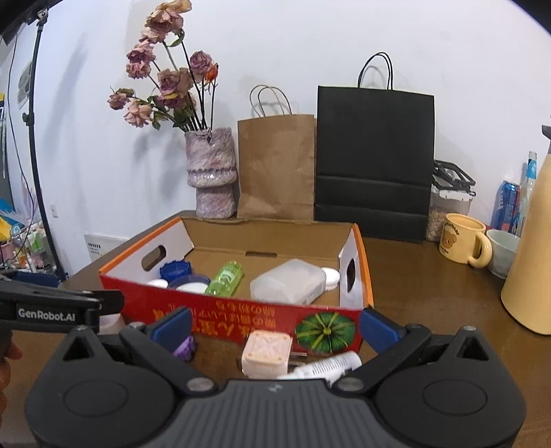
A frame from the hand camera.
Does pixel (155, 160) lie farther from the camera than pixel (218, 358)? Yes
In three-dimensional space, how far apart are pixel (305, 265) and pixel (367, 188)? (Unit: millimeters) About 270mm
Between pixel (291, 156) and pixel (218, 358), what's the distance? (Unit: millimeters) About 483mm
What's the camera's distance to pixel (367, 188)? (Unit: millimeters) About 516mm
What's the z-distance of pixel (231, 295) from the camera? (Unit: millimeters) About 356mm
